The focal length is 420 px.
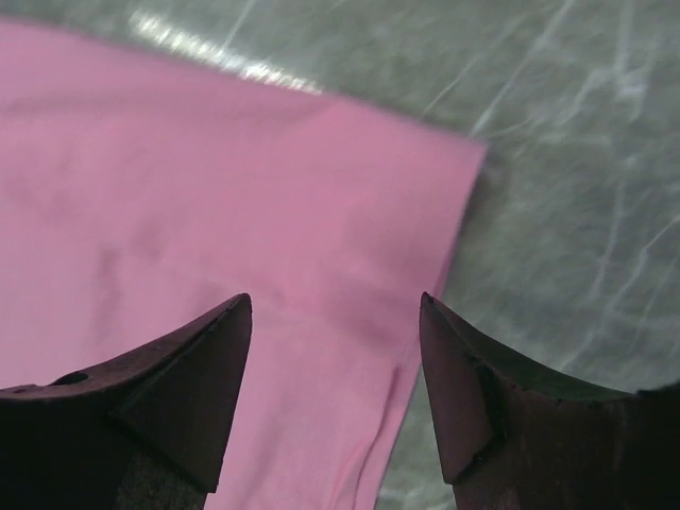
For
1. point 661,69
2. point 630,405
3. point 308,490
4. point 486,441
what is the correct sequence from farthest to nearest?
1. point 308,490
2. point 661,69
3. point 486,441
4. point 630,405

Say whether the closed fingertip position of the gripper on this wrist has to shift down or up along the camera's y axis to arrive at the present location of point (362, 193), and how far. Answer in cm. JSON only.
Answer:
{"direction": "up", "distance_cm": 4.7}

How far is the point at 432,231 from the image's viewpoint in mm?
195

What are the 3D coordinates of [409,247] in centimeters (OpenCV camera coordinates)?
(2.9, -0.3, 20.0)

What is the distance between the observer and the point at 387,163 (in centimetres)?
19.2

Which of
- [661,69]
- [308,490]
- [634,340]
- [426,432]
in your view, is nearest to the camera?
[661,69]

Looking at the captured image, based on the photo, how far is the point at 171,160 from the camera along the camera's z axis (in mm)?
213

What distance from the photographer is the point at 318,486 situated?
246 millimetres

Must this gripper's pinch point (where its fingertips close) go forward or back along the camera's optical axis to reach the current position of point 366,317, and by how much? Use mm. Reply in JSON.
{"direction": "forward", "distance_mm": 64}

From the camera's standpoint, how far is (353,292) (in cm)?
21.1

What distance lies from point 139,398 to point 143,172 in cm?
17.5

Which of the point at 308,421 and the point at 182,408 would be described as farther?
the point at 308,421

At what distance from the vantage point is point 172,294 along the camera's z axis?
0.758 ft

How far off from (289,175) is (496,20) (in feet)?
0.37

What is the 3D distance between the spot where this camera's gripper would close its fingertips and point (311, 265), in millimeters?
66

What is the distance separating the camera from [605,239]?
7.37 inches

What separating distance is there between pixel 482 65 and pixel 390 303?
11.6 cm

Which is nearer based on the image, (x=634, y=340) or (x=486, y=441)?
(x=486, y=441)

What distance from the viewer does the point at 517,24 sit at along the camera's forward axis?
17.2cm

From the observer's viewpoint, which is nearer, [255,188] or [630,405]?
[630,405]

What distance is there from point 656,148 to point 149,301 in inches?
10.21

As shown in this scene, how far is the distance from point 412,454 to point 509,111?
18.5 centimetres

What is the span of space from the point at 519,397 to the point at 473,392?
0.072ft

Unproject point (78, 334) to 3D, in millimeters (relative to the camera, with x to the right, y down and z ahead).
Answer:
(-162, 49, 248)

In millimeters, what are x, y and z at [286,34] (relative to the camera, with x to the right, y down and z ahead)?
(-28, -99, 189)

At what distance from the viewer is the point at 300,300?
21.8 centimetres

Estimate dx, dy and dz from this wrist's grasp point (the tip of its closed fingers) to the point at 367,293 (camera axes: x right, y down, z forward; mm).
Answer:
(15, 2, 61)
